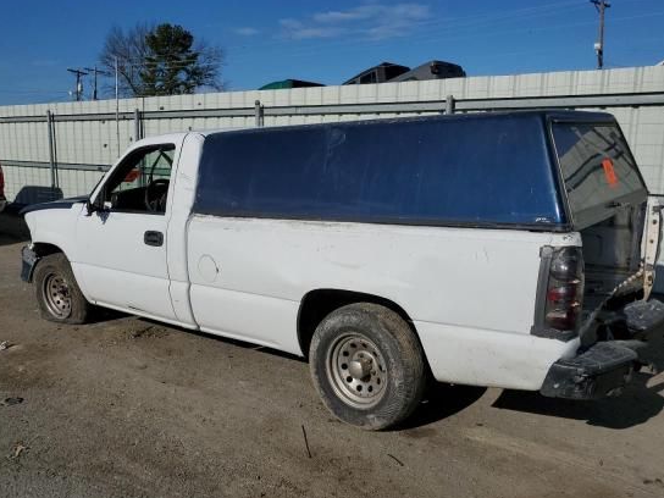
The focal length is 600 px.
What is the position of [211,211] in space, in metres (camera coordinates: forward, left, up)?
(4.73, 0.95, 0.29)

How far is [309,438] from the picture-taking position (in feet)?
13.0

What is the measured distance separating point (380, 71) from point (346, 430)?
11861 mm

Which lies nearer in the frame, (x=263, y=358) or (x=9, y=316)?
(x=263, y=358)

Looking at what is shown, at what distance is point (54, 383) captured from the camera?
16.0 feet

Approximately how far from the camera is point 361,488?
3.36 meters

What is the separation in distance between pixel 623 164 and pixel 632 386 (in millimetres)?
1826

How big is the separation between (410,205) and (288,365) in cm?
224

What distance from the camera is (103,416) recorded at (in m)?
4.26

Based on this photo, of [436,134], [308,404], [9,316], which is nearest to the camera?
[436,134]

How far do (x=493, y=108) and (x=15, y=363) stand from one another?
6.32 metres

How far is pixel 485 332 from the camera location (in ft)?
11.2

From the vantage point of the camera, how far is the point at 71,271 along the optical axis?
614 cm

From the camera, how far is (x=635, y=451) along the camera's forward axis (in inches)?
150

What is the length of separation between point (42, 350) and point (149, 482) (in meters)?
2.83

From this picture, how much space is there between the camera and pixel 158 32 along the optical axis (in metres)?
43.1

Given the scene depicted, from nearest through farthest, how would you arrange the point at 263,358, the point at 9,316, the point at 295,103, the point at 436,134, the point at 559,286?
the point at 559,286 < the point at 436,134 < the point at 263,358 < the point at 9,316 < the point at 295,103

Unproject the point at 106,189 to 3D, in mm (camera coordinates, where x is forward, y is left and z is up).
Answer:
(5673, 2118, 556)

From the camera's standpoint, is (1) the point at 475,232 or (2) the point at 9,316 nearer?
(1) the point at 475,232

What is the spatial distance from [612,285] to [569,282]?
1.70 meters

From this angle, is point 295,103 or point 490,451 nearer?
point 490,451

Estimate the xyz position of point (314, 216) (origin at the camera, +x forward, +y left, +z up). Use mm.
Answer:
(4156, 122, 224)

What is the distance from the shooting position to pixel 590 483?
343cm
